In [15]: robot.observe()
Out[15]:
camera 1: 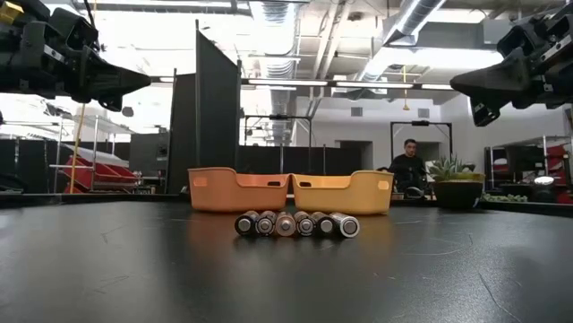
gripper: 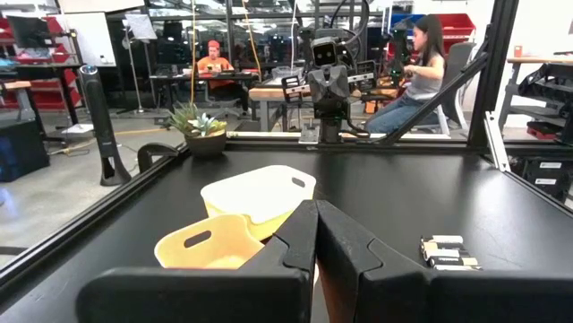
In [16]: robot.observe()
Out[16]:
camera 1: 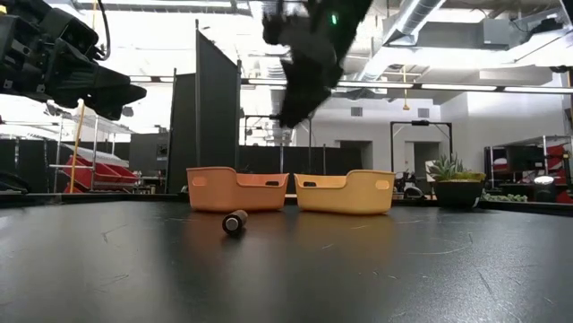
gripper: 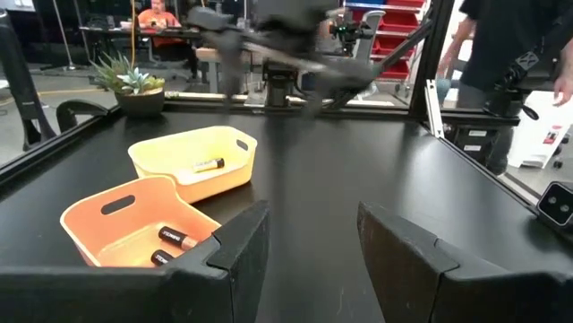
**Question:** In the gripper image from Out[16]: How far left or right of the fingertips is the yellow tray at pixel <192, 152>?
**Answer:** Close to 16.0 centimetres to the left.

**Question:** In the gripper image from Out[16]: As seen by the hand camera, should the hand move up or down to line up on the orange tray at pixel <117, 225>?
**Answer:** Down from the camera's view.

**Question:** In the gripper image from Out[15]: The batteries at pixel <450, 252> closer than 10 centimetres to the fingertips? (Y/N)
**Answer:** N

